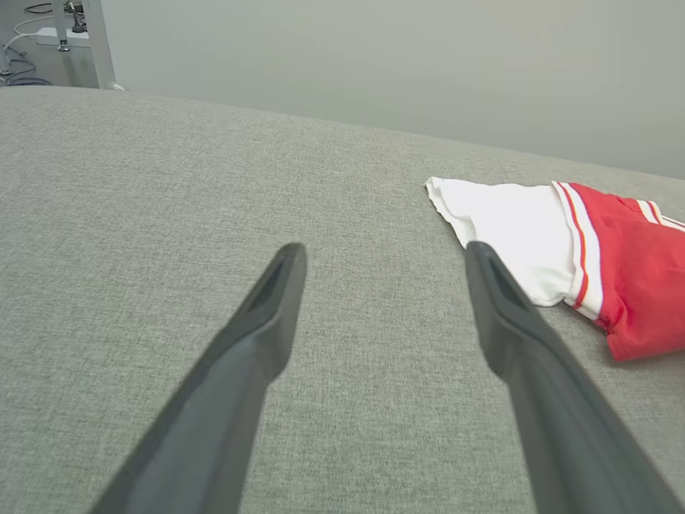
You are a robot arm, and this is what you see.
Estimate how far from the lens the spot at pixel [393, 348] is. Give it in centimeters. 20
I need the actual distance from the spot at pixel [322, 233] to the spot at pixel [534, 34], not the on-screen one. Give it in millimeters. 494
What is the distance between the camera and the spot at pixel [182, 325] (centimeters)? 20
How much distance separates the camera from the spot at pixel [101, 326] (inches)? 8
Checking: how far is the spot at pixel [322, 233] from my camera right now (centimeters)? 26
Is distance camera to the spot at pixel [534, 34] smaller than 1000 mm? Yes
